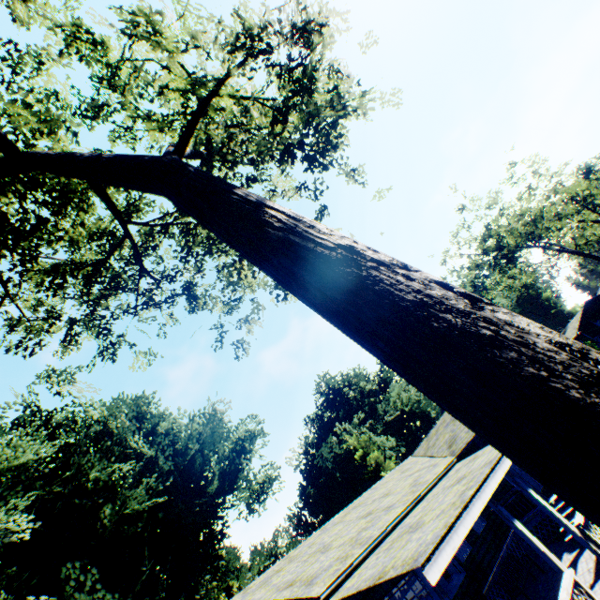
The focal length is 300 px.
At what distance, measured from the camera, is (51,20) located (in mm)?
7023

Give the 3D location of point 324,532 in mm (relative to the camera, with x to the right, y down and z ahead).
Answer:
(1225, 11438, 14789)

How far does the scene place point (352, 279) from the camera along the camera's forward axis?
1.63 metres

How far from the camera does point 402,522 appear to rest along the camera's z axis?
11.0 m

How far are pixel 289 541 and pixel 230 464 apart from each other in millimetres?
44465

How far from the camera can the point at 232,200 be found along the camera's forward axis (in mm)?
2502

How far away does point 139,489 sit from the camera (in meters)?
28.9

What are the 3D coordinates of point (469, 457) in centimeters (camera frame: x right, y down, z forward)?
(798, 740, 1414)

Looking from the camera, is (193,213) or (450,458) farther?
(450,458)

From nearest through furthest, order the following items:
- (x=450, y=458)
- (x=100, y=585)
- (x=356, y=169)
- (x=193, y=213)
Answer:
1. (x=193, y=213)
2. (x=356, y=169)
3. (x=450, y=458)
4. (x=100, y=585)

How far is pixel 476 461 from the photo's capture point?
11.9m

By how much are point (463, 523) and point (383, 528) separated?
164 inches

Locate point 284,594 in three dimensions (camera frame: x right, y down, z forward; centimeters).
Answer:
(-50, 955, 972)

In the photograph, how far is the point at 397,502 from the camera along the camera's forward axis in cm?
1274

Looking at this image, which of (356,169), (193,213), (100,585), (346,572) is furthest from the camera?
(100,585)

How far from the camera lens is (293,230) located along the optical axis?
201cm

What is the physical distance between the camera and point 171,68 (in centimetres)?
582

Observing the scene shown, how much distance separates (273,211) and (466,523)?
30.6ft

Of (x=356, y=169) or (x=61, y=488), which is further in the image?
(x=61, y=488)

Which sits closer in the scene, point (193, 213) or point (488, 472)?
point (193, 213)

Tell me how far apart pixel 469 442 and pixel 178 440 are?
3274 centimetres

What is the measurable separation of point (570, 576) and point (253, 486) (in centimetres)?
3635

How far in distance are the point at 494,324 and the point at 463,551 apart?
26581mm
